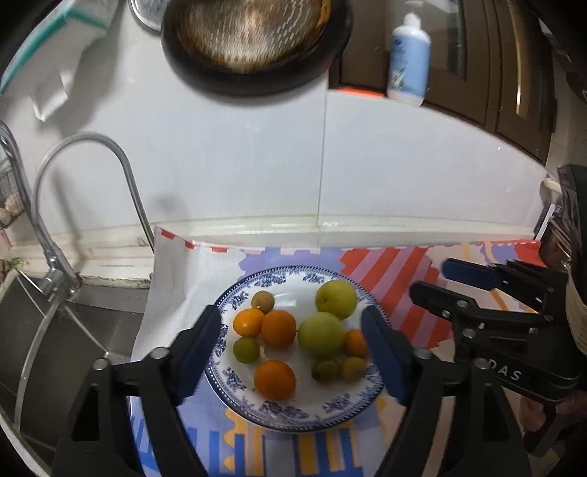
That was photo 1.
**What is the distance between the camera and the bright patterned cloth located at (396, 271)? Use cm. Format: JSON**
{"estimate_cm": 33.7}

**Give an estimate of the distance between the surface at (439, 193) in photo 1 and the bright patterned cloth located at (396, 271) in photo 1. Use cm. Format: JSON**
{"estimate_cm": 16.2}

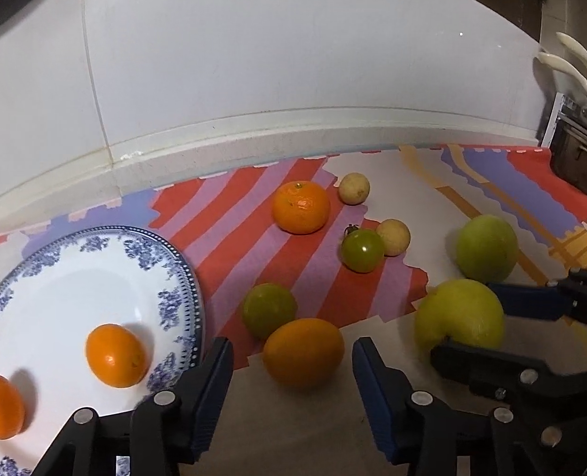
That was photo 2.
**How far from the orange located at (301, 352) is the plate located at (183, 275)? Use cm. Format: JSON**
{"estimate_cm": 9.2}

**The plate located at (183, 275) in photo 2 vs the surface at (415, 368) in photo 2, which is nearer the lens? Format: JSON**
{"estimate": "surface at (415, 368) in photo 2"}

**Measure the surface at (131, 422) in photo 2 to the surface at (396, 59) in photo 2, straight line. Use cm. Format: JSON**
{"estimate_cm": 36.7}

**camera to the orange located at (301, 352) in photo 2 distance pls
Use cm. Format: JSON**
{"estimate_cm": 11.5}

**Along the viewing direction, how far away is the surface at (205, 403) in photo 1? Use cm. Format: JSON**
{"estimate_cm": 17.8}

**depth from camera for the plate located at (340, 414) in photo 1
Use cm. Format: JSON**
{"estimate_cm": 16.6}

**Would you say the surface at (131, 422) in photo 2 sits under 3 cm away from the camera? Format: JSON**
{"estimate": false}

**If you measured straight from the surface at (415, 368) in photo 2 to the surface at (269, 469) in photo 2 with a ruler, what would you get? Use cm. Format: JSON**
{"estimate_cm": 9.1}

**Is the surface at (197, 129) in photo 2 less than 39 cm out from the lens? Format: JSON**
{"estimate": true}

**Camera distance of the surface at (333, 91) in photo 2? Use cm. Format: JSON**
{"estimate_cm": 27.6}

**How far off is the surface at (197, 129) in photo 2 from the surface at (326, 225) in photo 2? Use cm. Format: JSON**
{"estimate_cm": 15.4}

